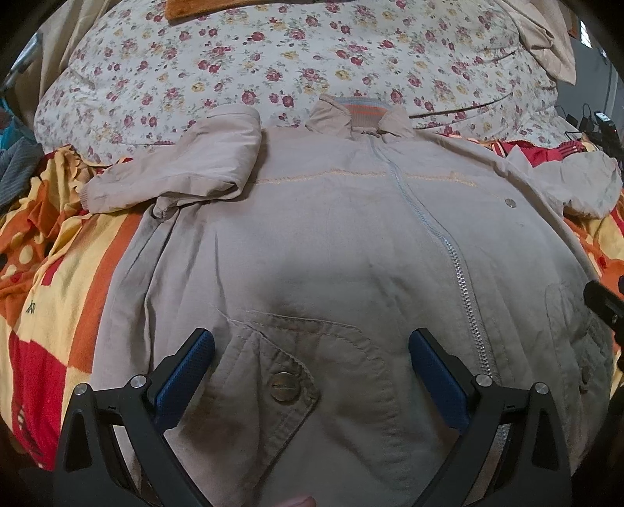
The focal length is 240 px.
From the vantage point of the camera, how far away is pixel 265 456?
0.263 feet

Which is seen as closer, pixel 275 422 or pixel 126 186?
pixel 275 422

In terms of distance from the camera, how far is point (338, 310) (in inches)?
4.80

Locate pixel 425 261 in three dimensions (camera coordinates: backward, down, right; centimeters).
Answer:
(-13.9, 0.0, 7.1)

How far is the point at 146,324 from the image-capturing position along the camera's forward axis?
114 millimetres

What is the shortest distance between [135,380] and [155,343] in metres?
0.057

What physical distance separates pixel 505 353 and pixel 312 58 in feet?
1.570

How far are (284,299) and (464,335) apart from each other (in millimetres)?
101

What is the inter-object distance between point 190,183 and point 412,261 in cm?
17.4

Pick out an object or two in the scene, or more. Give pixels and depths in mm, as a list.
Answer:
- large beige zip-front jacket (332, 233): 163 mm

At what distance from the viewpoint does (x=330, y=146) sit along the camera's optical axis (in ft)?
0.909

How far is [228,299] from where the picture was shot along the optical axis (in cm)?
13.0

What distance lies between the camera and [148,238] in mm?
152

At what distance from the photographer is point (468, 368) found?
95mm

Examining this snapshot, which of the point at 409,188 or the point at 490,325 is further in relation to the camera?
the point at 409,188

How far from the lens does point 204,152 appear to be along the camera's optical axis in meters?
0.207

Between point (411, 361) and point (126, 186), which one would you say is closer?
point (411, 361)

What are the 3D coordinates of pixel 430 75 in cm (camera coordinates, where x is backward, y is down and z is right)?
(-32.5, -36.9, 23.4)
